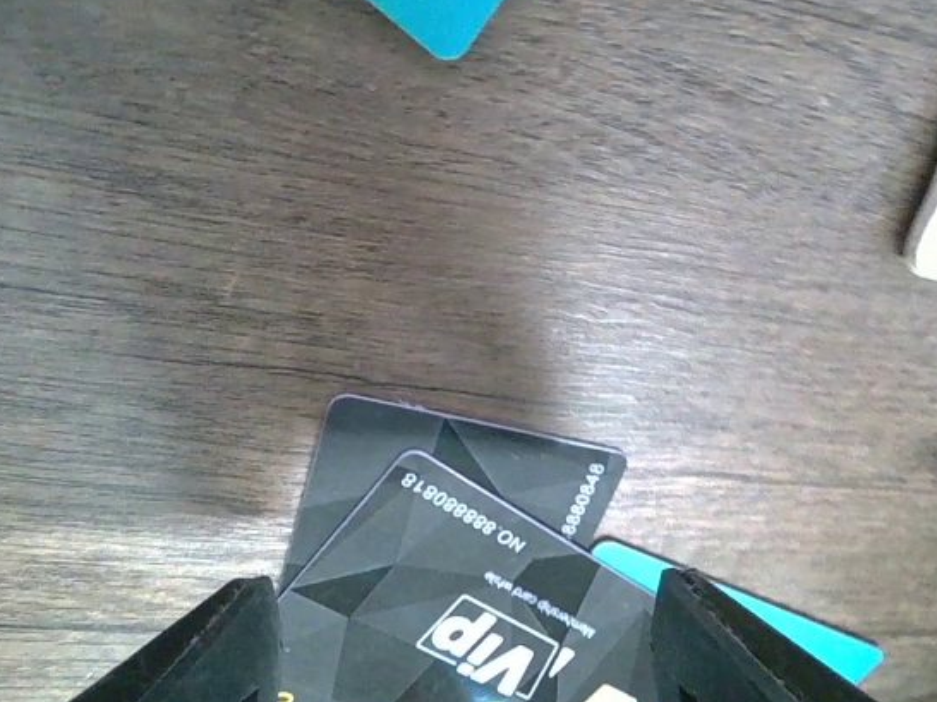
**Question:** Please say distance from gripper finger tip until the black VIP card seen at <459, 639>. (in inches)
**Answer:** Approx. 1.6 in

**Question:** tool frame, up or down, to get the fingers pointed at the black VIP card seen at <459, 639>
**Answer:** Down

